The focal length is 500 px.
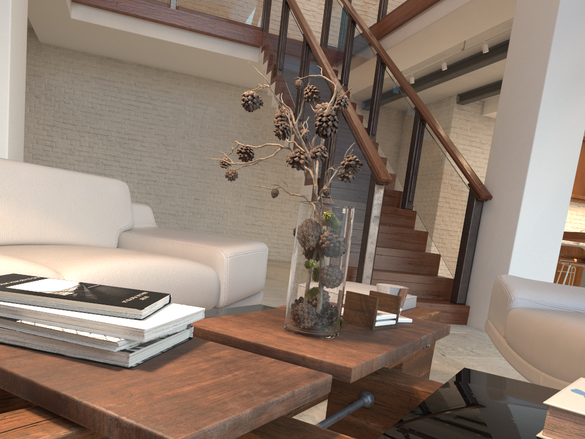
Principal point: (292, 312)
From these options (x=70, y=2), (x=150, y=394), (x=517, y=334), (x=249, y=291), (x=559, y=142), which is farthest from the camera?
(x=70, y=2)

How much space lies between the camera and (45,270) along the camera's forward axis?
1532 mm

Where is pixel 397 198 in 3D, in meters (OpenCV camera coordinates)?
(1.07, -1.16, 5.05)

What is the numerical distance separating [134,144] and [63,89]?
1.24 m

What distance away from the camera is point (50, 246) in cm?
199

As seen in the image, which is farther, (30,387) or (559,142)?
(559,142)

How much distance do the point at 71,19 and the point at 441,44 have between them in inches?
180

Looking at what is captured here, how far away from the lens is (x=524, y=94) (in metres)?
3.64

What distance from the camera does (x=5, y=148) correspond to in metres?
2.52

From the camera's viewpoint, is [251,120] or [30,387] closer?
[30,387]

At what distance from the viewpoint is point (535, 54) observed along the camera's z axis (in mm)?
3562

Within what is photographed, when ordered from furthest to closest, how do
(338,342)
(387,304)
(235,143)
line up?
1. (235,143)
2. (387,304)
3. (338,342)

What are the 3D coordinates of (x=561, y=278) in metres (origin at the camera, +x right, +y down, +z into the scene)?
(4.70, -0.59, 8.70)

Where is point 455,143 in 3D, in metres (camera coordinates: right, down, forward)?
(2.67, -2.77, 8.18)

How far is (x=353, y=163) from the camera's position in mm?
866

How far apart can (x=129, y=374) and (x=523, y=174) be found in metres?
3.66

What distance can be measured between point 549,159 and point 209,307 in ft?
9.30

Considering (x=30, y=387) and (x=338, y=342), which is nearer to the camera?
(x=30, y=387)

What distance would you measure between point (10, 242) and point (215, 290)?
2.84ft

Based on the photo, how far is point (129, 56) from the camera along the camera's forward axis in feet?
24.7

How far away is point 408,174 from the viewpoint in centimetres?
487

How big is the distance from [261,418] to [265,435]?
11cm

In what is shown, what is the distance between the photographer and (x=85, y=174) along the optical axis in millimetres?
2446
